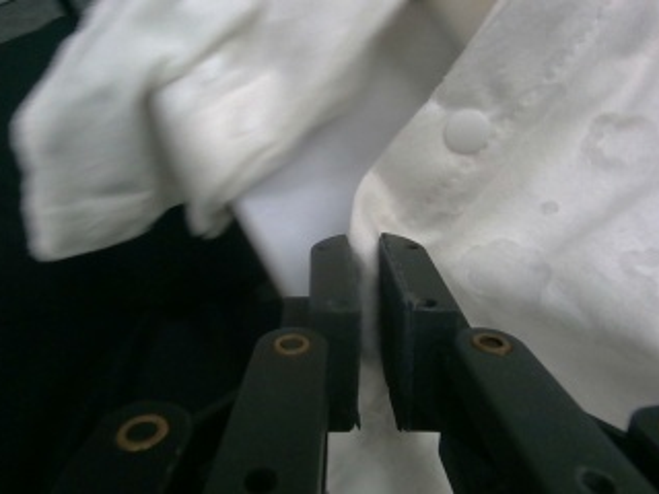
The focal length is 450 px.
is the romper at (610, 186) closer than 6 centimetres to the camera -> no
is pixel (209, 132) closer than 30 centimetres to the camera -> yes
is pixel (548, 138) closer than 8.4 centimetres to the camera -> no
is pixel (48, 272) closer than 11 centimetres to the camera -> no
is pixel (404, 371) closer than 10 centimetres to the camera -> yes
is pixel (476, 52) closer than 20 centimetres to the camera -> yes
